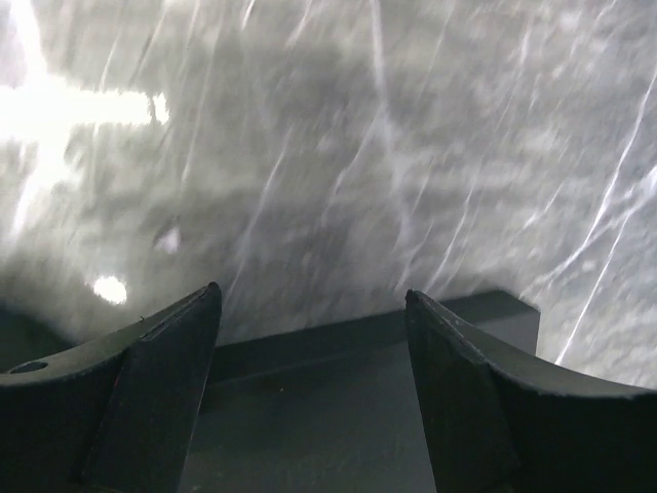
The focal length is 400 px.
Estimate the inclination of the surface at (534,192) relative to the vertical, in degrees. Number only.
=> 90
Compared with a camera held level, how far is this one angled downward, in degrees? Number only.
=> 66
